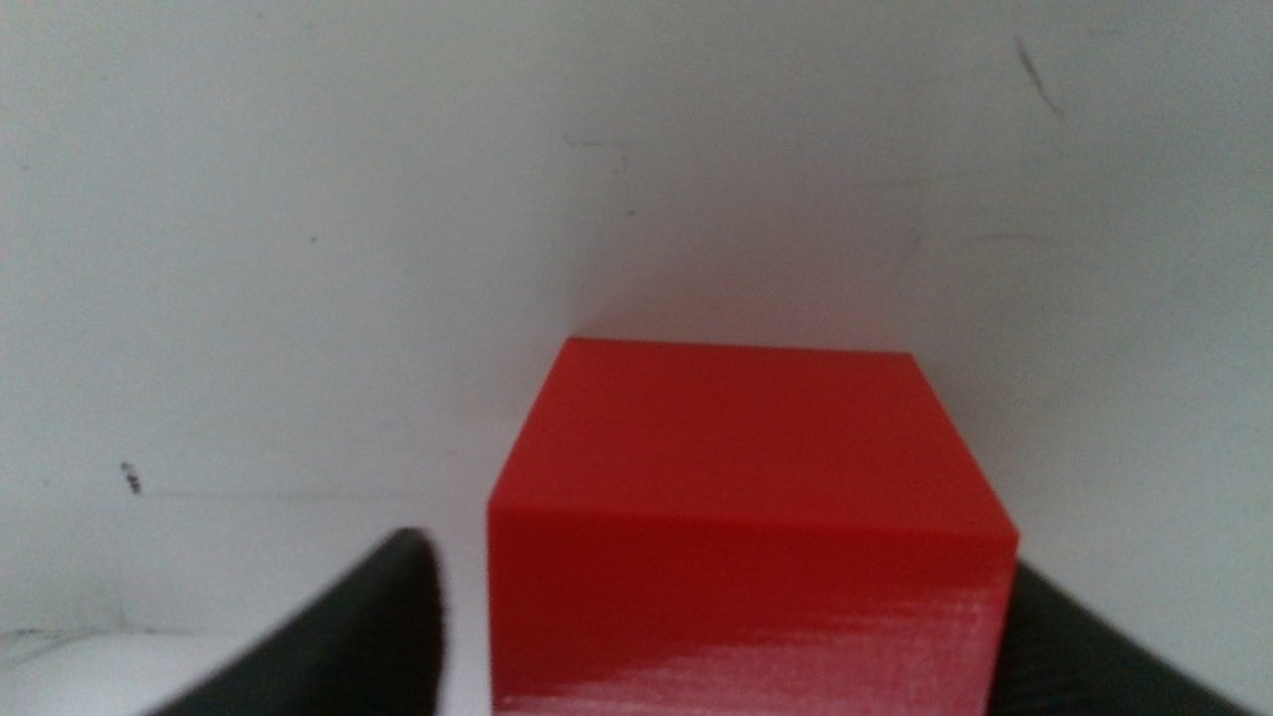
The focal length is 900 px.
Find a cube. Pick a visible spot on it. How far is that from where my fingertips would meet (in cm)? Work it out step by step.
Where the fingertips would meet: pixel (678, 605), depth ≈ 11.9 cm
Cube: pixel (752, 534), depth ≈ 8.2 cm
Forward = object depth - fingertip depth = 8.2 - 11.9 = -3.7 cm
Right of the fingertips ≈ 0.5 cm
Down from the fingertips ≈ -1.6 cm
Distance = √(forward² + right² + down²) = √((-3.7)² + 0.5² + (-1.6)²) = 4.1 cm
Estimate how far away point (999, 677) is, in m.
0.096
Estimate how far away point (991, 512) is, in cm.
9.2
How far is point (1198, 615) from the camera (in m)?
0.135
